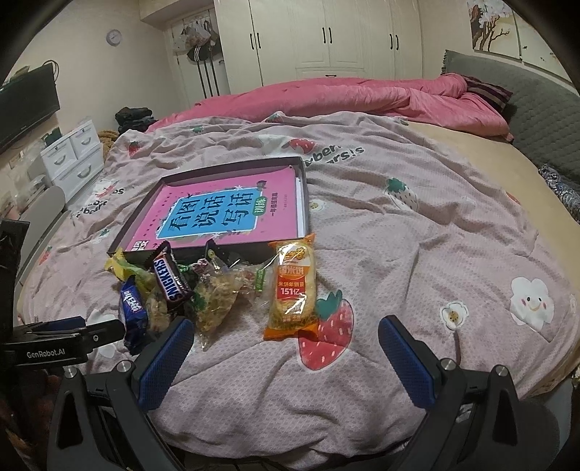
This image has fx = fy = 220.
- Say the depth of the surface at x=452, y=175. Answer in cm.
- Roughly 32.2 cm
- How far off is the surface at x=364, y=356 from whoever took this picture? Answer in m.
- Roughly 0.156 m
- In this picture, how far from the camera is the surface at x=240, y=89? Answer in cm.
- Roughly 204.9 cm
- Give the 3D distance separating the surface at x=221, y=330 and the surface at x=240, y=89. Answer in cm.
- Roughly 276.4 cm
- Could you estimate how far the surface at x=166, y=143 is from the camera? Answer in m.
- Roughly 0.578 m
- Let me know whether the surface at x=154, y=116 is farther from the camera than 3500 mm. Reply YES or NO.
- NO
